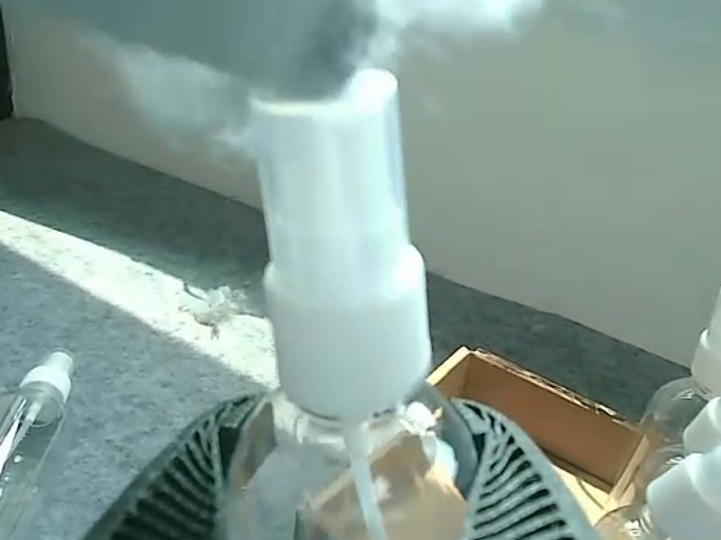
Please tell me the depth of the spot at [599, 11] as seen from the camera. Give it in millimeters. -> Approximately 395 millimeters
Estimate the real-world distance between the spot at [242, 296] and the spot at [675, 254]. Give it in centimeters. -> Approximately 30.6 centimeters
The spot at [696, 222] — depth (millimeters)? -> Approximately 415 millimeters
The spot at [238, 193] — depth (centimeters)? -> Approximately 60.5 centimeters
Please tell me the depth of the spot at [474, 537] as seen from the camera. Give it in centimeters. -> Approximately 8.5 centimeters
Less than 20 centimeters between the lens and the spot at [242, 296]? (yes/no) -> No
